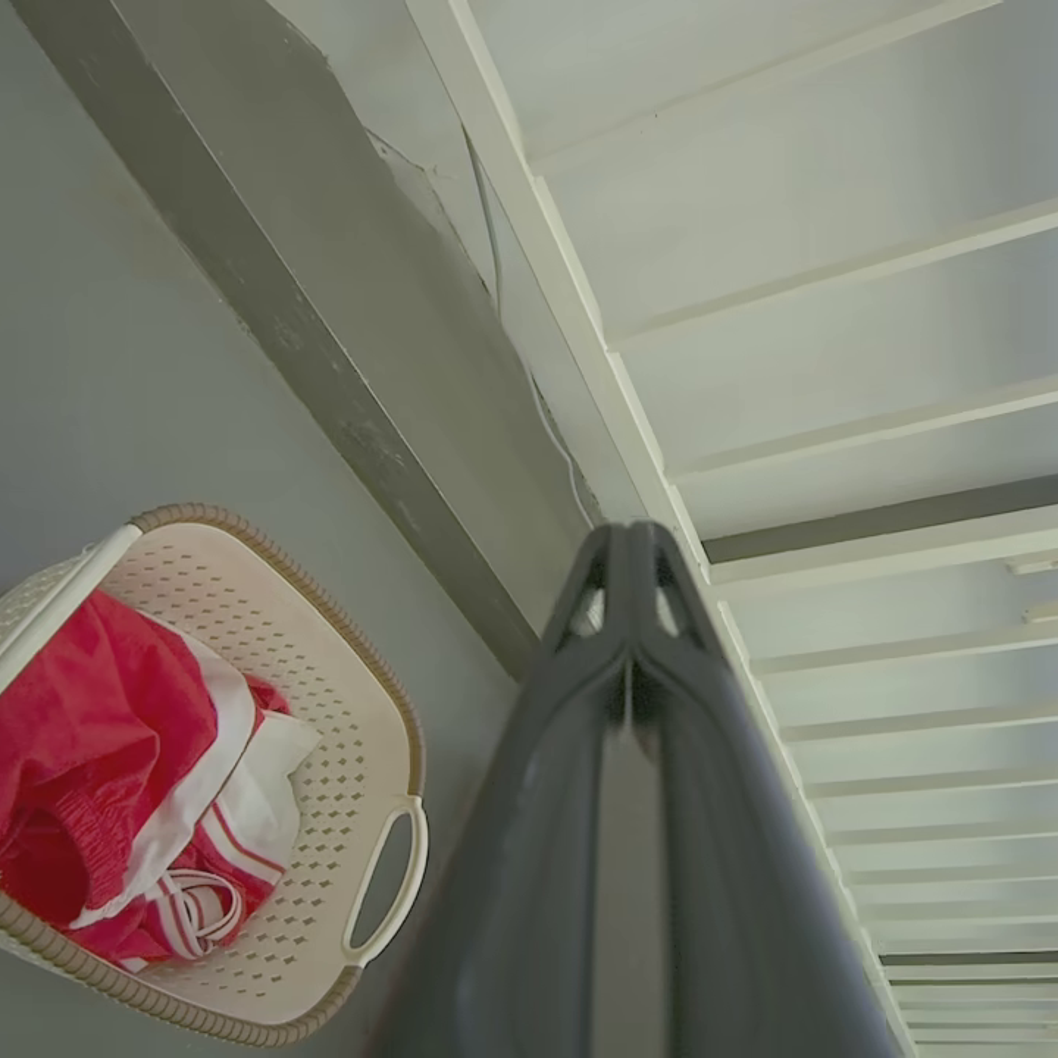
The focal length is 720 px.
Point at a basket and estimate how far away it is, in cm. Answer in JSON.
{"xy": [182, 563], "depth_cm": 43.6}
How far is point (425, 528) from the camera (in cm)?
79.4
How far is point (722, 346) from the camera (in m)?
1.022
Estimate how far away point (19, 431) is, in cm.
45.5
